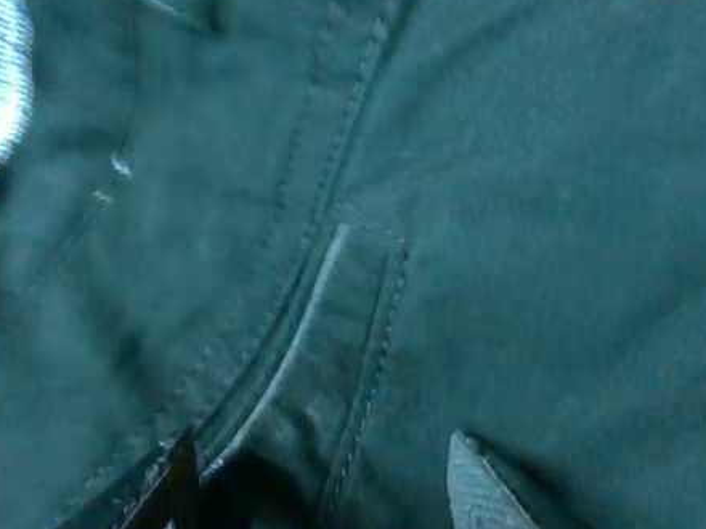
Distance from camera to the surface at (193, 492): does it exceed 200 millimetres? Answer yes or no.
no

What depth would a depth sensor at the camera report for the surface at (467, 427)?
Close to 109 millimetres.

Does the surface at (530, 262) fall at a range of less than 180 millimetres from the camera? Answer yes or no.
yes

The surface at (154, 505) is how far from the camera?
Around 69 millimetres.

